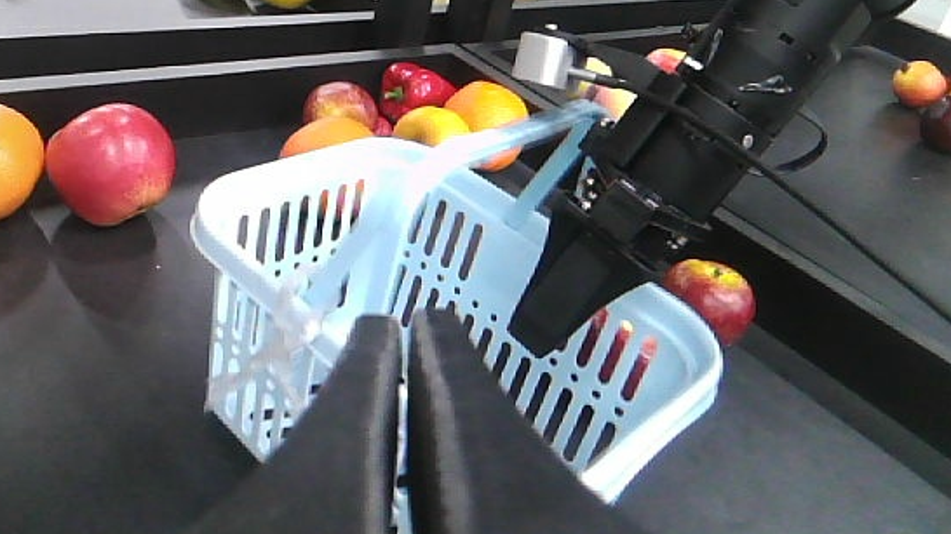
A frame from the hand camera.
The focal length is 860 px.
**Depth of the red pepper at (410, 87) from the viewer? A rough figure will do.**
Maybe 37 in.

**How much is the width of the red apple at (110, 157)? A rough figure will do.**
4 in, roughly.

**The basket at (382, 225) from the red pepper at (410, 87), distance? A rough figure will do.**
22 in

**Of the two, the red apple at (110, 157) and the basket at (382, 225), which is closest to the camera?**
The basket is closer.

